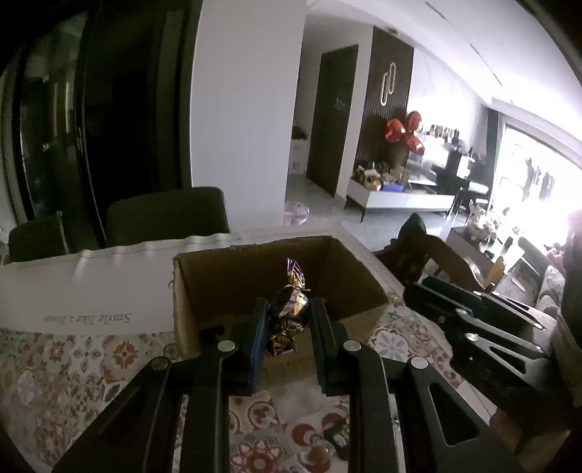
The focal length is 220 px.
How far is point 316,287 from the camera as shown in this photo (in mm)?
391

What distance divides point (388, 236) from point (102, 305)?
2355mm

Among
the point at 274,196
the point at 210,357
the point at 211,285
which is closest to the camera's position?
the point at 210,357

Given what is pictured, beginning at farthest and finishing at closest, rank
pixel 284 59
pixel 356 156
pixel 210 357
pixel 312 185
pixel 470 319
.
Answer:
pixel 312 185 > pixel 356 156 > pixel 284 59 > pixel 470 319 > pixel 210 357

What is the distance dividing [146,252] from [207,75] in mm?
978

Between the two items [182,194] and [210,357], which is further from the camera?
[182,194]

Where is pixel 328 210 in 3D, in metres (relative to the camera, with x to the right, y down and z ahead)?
(0.463, -0.427, 2.538)

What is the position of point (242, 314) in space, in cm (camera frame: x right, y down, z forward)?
(-7.8, 11.3, 36.1)

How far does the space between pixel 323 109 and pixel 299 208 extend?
193.1 cm

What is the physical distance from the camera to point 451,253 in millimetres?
511

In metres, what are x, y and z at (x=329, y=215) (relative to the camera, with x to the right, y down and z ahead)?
(0.448, -0.346, 2.421)

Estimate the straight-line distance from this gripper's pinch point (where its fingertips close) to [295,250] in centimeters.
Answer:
19.7

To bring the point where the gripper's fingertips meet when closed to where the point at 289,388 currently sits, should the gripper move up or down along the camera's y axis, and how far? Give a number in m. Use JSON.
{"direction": "down", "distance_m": 0.169}

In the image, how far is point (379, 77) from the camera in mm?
1761

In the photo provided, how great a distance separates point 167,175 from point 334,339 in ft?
4.780

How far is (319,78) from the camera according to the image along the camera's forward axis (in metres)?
2.641

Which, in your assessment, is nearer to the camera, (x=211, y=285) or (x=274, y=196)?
(x=211, y=285)

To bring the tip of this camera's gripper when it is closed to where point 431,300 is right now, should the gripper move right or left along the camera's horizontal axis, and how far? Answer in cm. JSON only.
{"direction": "right", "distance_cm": 9.3}

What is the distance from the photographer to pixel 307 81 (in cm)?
293.6

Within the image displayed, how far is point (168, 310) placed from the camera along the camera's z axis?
14.32 inches

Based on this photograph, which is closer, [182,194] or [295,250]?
[295,250]

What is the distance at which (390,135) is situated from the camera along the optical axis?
6.995 ft

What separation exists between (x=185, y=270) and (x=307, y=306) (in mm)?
216

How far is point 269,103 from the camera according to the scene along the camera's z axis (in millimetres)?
1071

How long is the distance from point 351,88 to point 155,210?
2.621 m

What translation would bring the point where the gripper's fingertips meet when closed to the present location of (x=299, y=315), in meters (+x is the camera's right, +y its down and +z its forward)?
(0.006, 0.000, -0.020)

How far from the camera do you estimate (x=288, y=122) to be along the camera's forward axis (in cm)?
117.7
